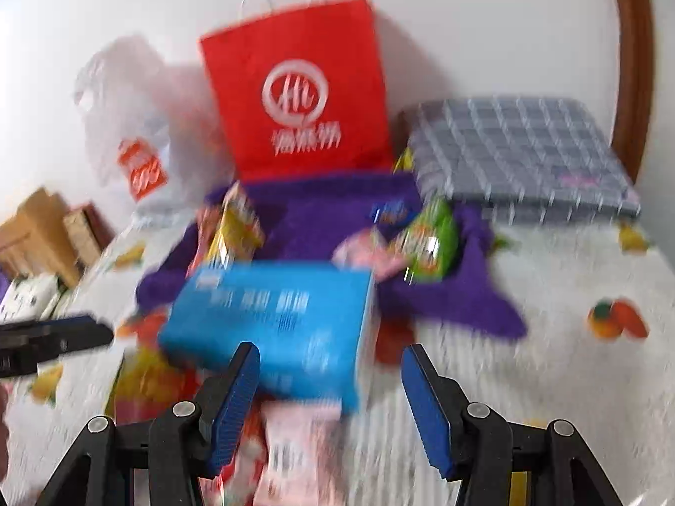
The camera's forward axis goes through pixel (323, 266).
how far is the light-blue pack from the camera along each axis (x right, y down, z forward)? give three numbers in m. (-0.014, 0.031, 0.190)
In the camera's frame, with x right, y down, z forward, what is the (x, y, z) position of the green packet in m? (0.089, -0.026, 0.263)
